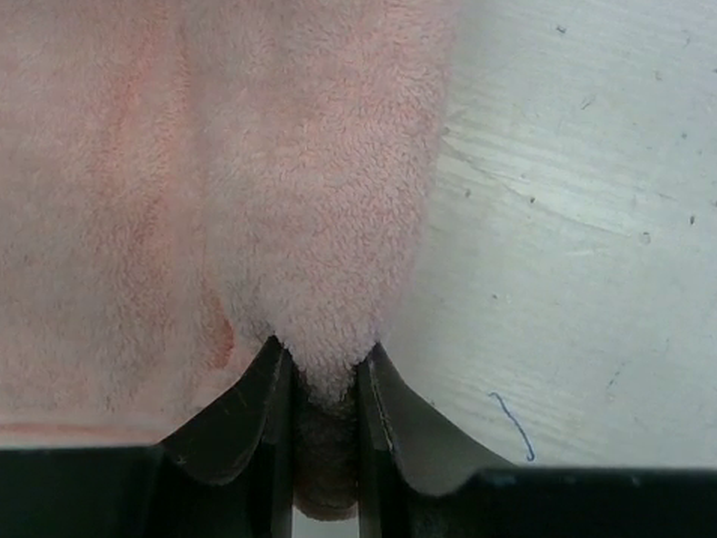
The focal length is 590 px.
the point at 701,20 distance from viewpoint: 0.17 m
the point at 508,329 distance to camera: 0.18 m
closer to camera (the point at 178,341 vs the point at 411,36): The point at 411,36
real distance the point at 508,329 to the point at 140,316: 0.11 m
